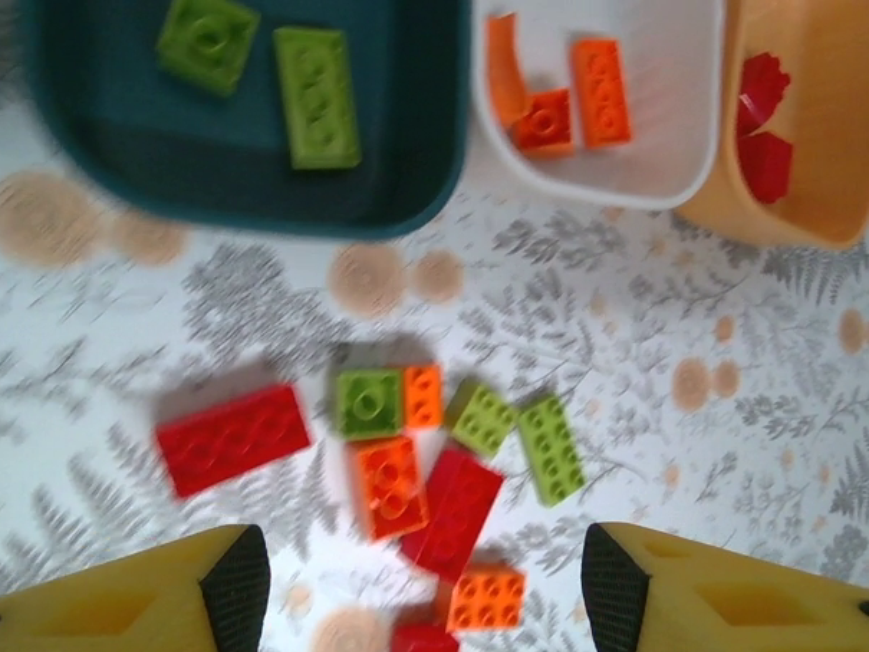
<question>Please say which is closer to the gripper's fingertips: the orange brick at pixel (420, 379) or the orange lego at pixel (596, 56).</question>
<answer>orange brick</answer>
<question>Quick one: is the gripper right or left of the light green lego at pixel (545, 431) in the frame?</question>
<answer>left</answer>
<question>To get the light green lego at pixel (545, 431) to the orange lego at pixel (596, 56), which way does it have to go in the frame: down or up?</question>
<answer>up</answer>
